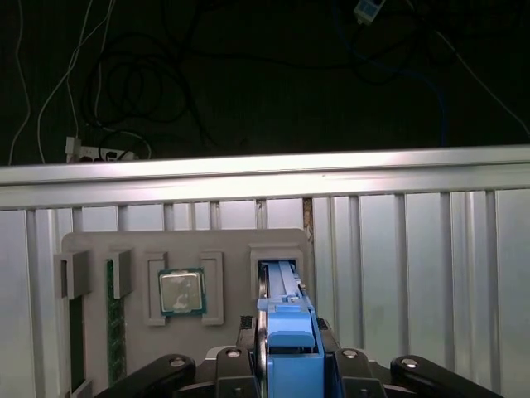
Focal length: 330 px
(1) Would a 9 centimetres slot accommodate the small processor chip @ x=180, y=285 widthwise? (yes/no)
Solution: Yes.
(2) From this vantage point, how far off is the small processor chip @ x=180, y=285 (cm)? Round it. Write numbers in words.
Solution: Twenty-six centimetres.
